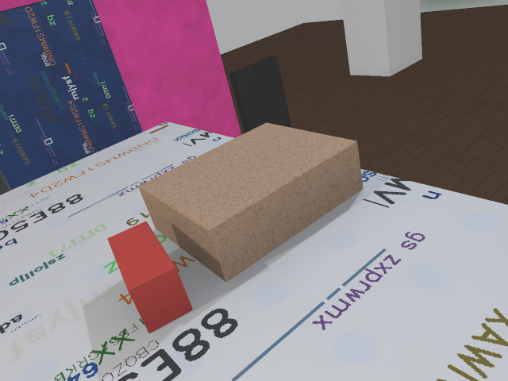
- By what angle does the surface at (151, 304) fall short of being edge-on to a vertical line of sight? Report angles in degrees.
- Roughly 0 degrees
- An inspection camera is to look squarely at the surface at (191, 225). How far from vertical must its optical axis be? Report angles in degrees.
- Roughly 89 degrees
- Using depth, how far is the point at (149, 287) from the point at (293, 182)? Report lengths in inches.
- Roughly 4 inches
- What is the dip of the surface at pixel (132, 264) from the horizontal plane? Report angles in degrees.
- Roughly 0 degrees
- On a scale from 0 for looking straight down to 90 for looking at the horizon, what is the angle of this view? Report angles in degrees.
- Roughly 63 degrees
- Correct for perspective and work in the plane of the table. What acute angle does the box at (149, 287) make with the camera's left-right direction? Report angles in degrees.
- Roughly 62 degrees
